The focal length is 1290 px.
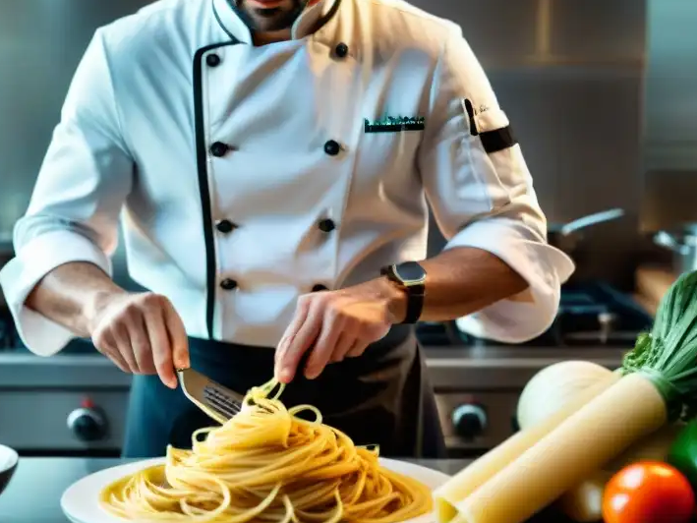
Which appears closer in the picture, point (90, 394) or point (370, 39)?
point (370, 39)

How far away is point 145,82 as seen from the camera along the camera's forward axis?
7.53 feet

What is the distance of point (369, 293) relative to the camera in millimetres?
1947

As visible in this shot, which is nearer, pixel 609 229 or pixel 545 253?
pixel 545 253

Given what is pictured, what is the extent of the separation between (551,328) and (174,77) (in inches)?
51.1

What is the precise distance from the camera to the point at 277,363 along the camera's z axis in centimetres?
174

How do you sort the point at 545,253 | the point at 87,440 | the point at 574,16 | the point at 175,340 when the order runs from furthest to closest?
the point at 574,16
the point at 87,440
the point at 545,253
the point at 175,340

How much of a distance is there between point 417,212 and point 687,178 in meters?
1.74

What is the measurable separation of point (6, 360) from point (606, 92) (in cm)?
186

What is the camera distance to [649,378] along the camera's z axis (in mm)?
1618

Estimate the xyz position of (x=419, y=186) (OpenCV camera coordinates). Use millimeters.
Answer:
(129, -138, 2367)

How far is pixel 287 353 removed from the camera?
1732mm

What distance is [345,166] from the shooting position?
2.27 metres

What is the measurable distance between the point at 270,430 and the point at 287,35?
2.89 feet

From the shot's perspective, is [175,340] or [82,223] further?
[82,223]

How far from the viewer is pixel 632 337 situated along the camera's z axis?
10.4 feet

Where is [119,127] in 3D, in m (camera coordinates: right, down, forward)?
(-0.41, -0.24, 2.29)

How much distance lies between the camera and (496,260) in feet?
7.06

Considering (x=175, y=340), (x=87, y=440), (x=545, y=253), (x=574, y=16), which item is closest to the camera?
(x=175, y=340)

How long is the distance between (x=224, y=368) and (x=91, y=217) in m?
0.35

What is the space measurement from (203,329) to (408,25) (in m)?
0.66

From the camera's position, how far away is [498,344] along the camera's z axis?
3187 mm

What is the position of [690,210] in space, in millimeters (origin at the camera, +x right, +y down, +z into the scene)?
(1012, -150, 3857)
